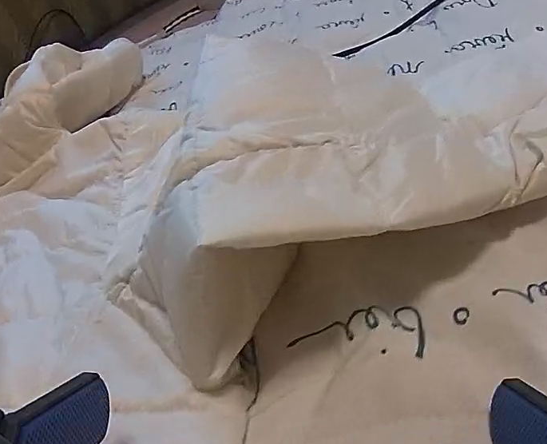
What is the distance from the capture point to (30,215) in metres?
0.319

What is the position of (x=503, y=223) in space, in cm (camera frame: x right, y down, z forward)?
(7.4, 0.0, 18.1)

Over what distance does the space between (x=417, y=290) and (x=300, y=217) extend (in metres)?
0.043

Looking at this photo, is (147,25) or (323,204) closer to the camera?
(323,204)

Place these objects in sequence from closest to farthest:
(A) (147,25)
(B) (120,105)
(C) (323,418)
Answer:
(C) (323,418) → (B) (120,105) → (A) (147,25)

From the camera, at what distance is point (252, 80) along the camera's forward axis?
0.232 meters

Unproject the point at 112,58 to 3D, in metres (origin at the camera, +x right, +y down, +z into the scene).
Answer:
(-0.140, -0.141, 0.487)

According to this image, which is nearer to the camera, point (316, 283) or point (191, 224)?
point (191, 224)

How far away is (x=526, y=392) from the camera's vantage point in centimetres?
10.9

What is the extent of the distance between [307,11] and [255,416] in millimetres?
389

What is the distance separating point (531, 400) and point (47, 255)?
9.31 inches

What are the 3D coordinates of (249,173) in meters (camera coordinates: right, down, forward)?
(-0.007, -0.015, 0.183)

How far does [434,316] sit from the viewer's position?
0.166 meters

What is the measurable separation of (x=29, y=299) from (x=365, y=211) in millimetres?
163

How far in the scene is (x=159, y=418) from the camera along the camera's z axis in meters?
0.169

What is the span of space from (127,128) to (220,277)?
0.690 feet

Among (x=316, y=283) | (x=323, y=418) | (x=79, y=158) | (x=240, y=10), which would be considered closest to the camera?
(x=323, y=418)

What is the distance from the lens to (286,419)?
16.1cm

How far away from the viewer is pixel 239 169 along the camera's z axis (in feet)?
0.606

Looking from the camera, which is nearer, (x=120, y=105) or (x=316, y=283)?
(x=316, y=283)

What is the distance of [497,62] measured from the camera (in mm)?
261

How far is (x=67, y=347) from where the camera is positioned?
21.4 cm

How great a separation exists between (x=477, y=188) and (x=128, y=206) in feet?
0.570
